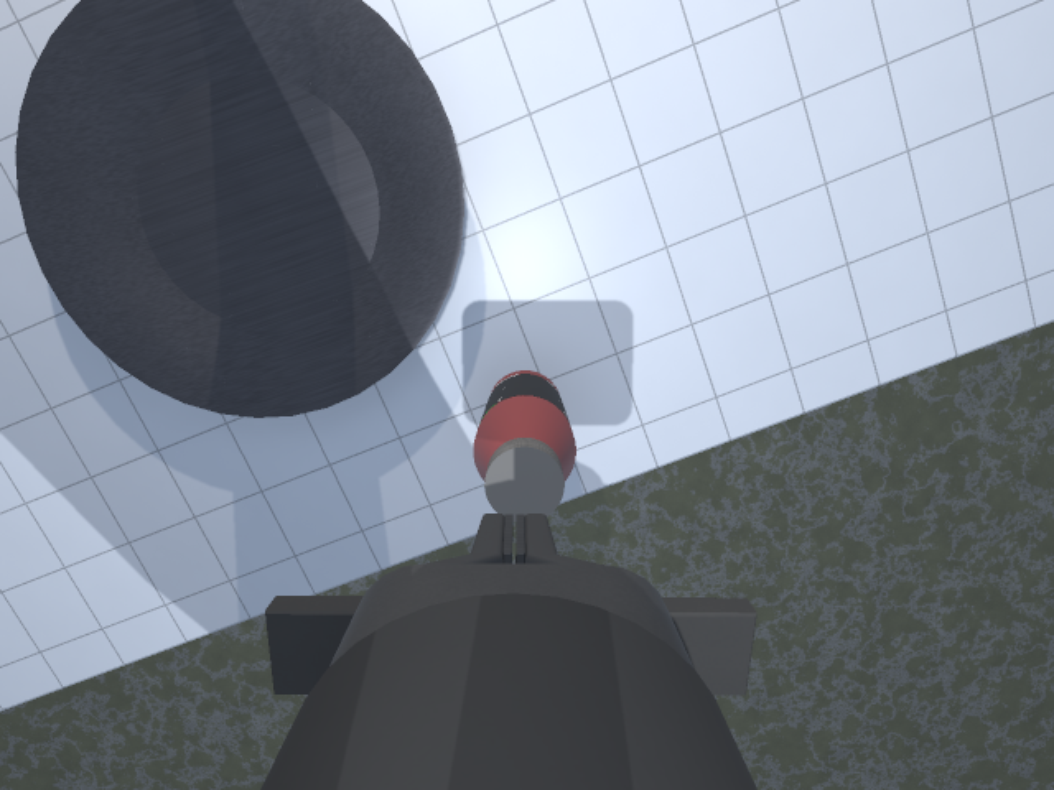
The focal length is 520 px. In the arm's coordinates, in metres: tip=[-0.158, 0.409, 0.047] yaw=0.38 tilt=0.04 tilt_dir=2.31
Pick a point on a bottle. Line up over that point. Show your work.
Bottle: at (524, 458)
Where the gripper would land: (516, 489)
Error right in the picture ≈ 0.003 m
Error up in the picture ≈ 0.012 m
Picture right, in the arm's axes = (cos(yaw), sin(yaw)) = (cos(0.38), sin(0.38)) = (0.929, 0.371)
Picture up, in the arm's axes = (-sin(yaw), cos(yaw)) = (-0.371, 0.929)
Move = error right * picture right + error up * picture up = 0.003 * (0.929, 0.371) + 0.012 * (-0.371, 0.929) = (-0.002, 0.012) m
Target = tip + move = (-0.158, 0.409) + (-0.002, 0.012) = (-0.160, 0.421) m
Length of the move = sqrt((-0.002)^2 + 0.012^2) = 0.012 m
Lined up to begin with (within 0.02 m)? 0.012 < 0.02, so yes
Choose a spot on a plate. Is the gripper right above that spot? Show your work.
Plate: at (241, 196)
Where the gripper would land: (516, 489)
Error right in the picture ≈ -0.165 m
Error up in the picture ≈ 0.124 m
Picture right, in the arm's axes = (cos(yaw), sin(yaw)) = (cos(0.38), sin(0.38)) = (0.929, 0.371)
Picture up, in the arm's axes = (-sin(yaw), cos(yaw)) = (-0.371, 0.929)
Move = error right * picture right + error up * picture up = -0.165 * (0.929, 0.371) + 0.124 * (-0.371, 0.929) = (-0.199, 0.054) m
Target = tip + move = (-0.158, 0.409) + (-0.199, 0.054) = (-0.357, 0.463) m
Length of the move = sqrt((-0.199)^2 + 0.054^2) = 0.206 m
Lined up (within 0.02 m)? 0.206 >= 0.02, so no
